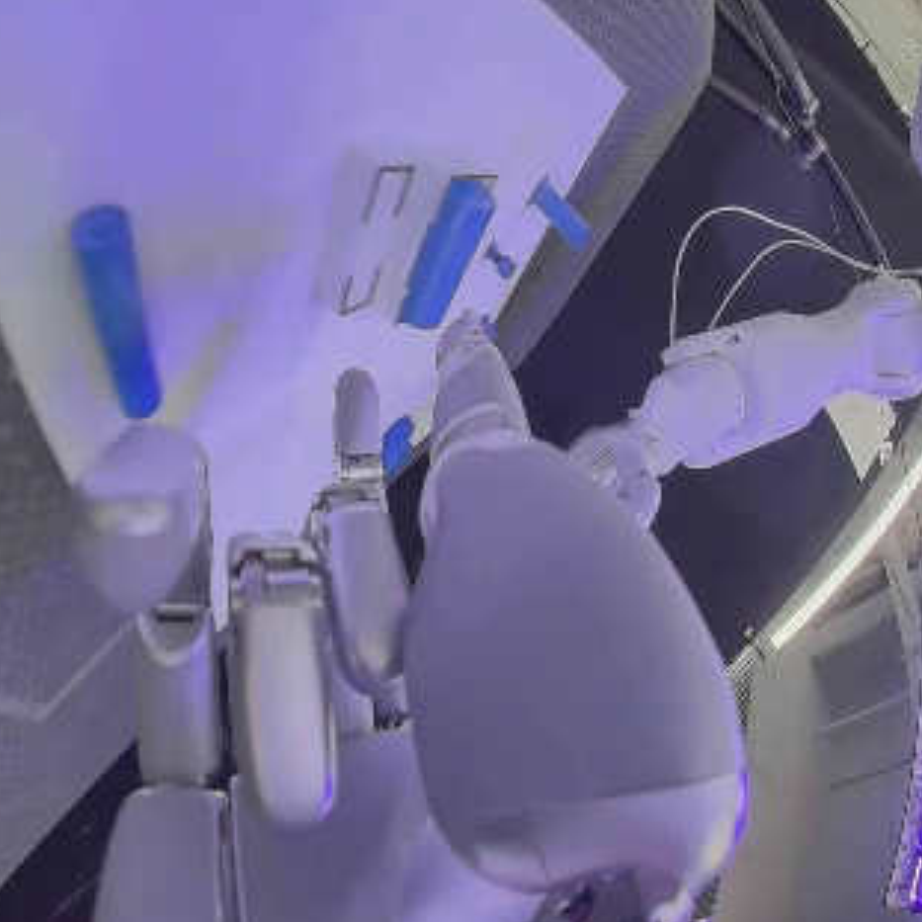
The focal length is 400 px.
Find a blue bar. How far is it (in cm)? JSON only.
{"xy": [443, 259], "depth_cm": 16.7}
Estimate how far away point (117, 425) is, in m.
0.106
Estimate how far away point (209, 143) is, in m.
0.076
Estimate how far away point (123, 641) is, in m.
0.198
